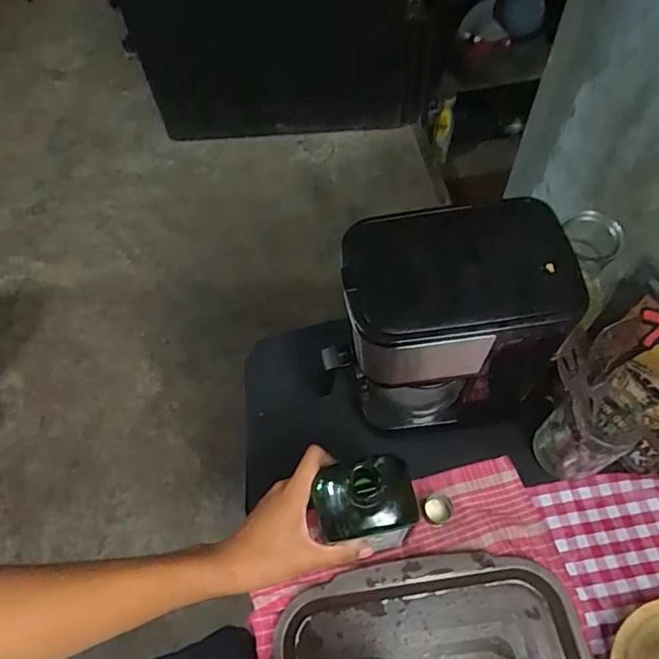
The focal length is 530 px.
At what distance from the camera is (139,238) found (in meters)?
1.807

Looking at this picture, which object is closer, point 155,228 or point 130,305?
point 130,305

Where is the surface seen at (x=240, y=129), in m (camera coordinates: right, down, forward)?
(-0.359, -0.809, 2.159)

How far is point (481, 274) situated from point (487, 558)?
313mm

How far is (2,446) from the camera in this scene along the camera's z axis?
4.706ft

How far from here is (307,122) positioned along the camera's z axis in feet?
6.834

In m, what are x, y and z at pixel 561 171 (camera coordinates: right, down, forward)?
(0.349, -0.239, 0.802)

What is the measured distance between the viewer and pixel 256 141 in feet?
6.949

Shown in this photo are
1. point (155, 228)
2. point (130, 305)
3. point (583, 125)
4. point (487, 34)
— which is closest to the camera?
point (583, 125)

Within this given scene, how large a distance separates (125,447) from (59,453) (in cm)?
17.4

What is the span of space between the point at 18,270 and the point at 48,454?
0.684m

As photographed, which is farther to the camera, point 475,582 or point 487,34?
point 487,34

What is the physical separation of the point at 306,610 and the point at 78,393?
118.1 centimetres

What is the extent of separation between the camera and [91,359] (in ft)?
5.175

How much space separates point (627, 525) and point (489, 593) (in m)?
0.176

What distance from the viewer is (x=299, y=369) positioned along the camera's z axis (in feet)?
2.292

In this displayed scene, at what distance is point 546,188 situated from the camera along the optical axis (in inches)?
33.33

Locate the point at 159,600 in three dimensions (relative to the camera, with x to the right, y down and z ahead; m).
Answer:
(-0.125, 0.199, 0.391)

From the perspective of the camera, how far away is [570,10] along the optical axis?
709 millimetres

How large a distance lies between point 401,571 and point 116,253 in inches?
59.66

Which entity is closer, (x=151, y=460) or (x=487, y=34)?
(x=151, y=460)

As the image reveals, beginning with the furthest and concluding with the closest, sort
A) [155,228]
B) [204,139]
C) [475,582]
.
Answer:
1. [204,139]
2. [155,228]
3. [475,582]

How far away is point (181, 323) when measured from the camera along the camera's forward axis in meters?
1.661
